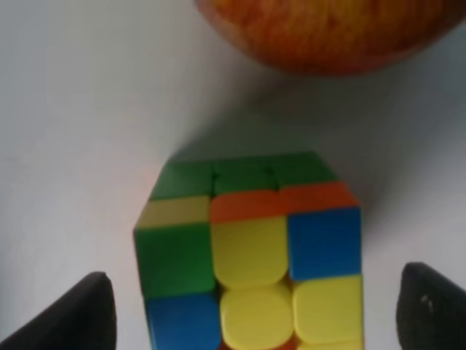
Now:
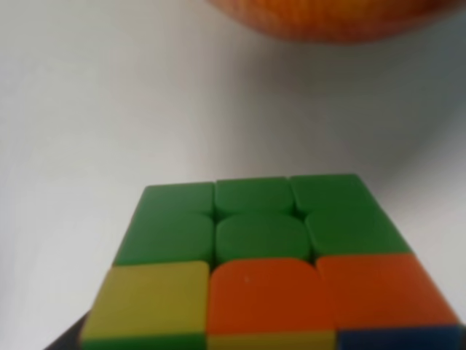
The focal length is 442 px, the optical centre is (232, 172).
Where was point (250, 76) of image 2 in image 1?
[258, 109]
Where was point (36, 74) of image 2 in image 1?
[70, 106]
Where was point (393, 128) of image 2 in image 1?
[387, 157]
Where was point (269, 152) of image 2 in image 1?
hidden
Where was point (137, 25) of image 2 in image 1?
[160, 65]
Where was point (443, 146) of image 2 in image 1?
[433, 174]
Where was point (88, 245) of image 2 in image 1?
[107, 262]
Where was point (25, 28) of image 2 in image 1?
[62, 67]
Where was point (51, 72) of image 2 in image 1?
[83, 105]
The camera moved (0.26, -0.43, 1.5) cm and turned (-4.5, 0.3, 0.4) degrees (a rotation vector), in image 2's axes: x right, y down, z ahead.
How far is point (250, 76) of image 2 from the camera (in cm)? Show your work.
Same point in image 1: (258, 109)
Lens distortion: small
Corrected for the turn = (258, 109) rotated by (4.5, -0.3, -0.4) degrees = (255, 73)
Parallax in x = 255 - 250 = 5 px, too small to triangulate
Depth ≈ 13.7 cm
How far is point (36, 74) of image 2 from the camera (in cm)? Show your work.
Same point in image 1: (70, 106)
Lens distortion: small
Corrected for the turn = (70, 106) rotated by (4.5, -0.3, -0.4) degrees = (64, 71)
Parallax in x = 64 - 36 = 28 px
Pixels from centre = 64 - 232 = -168 px
Depth = (focal length × move right - pixels from centre × move ahead) / parallax = (442 × 0.26 - (-168) × 1.5) / 28 = (114.92 - (-252)) / 28 = 366.92 / 28 = 13.1 cm
